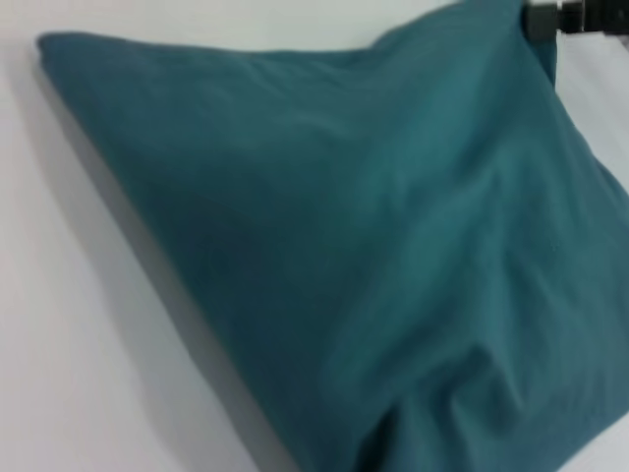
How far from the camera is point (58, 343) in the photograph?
201 mm

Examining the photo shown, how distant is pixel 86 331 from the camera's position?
0.208 m

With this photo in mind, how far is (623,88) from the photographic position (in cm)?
61.2

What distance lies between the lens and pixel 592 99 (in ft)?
1.798

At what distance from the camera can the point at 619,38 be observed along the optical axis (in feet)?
2.263

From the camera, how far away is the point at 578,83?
1.802ft
